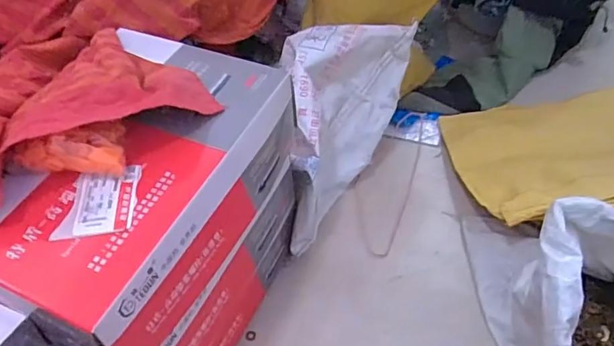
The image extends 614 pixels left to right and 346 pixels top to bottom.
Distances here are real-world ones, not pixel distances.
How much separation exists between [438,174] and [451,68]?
0.261 metres

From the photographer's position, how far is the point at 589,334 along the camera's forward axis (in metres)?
0.802

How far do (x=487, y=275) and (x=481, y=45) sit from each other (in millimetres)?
532

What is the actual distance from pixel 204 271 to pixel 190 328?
9.7cm

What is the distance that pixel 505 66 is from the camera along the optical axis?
110.5 centimetres

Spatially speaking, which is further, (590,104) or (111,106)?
(590,104)

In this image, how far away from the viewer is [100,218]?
543 millimetres

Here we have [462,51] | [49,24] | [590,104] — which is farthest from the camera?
[462,51]

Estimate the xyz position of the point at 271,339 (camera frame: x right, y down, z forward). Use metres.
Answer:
(-0.059, 0.272, 0.848)

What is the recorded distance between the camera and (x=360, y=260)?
0.923m

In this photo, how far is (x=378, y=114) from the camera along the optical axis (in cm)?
97.0

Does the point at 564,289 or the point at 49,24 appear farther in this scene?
the point at 49,24

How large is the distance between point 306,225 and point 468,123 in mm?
427

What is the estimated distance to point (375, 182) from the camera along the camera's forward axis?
1023 millimetres

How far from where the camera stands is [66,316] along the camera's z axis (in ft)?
1.578

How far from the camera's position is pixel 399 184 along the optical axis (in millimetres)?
1017

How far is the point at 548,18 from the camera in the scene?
107.1cm

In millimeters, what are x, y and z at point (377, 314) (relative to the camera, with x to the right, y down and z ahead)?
(118, 235, 863)

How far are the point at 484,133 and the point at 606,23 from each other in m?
0.430

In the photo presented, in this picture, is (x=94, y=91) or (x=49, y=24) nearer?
(x=94, y=91)

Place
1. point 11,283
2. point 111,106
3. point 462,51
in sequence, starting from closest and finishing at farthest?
point 11,283, point 111,106, point 462,51

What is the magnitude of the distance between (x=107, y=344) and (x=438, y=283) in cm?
56.2

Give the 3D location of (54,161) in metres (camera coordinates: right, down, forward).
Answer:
(-0.274, -0.012, 0.564)
